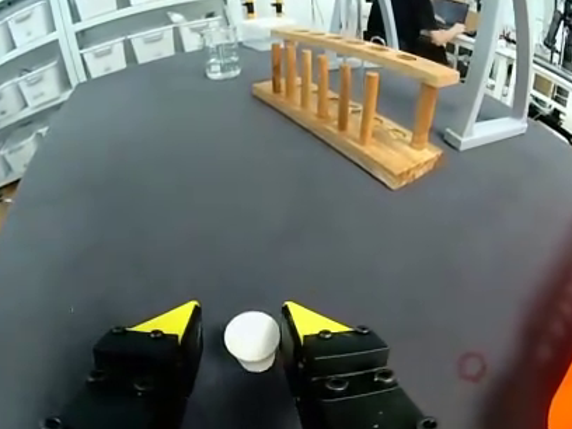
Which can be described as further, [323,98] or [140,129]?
[140,129]

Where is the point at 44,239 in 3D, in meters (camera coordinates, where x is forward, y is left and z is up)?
(0.173, 0.186, -0.022)

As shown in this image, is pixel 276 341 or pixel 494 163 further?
pixel 494 163

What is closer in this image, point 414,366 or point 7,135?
point 414,366

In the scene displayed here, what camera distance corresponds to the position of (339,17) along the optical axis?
15.30 inches

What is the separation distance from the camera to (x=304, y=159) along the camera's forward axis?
0.799 feet

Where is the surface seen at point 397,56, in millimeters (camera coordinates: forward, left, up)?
(197, -92, 120)

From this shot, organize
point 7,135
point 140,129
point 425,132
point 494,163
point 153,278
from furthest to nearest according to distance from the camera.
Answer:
1. point 7,135
2. point 140,129
3. point 494,163
4. point 425,132
5. point 153,278

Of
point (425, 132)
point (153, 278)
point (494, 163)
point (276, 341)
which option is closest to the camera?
point (276, 341)

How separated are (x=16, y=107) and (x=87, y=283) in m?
2.022

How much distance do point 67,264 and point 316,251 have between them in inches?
6.43

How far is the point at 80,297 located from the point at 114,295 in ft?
0.079

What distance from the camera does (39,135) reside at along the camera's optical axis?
56.55 inches

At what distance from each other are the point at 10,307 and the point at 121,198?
0.413 ft

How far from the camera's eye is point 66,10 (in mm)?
1055

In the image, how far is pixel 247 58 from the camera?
53.9 centimetres

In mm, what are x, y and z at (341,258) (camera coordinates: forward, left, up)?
(165, -32, -25)

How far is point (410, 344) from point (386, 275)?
4.2 centimetres

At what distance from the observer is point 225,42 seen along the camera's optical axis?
0.391m

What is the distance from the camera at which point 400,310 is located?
5.45 inches

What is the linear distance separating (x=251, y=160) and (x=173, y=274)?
0.123 m

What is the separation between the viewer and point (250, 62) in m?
0.509

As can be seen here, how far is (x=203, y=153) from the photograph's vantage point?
0.256 meters
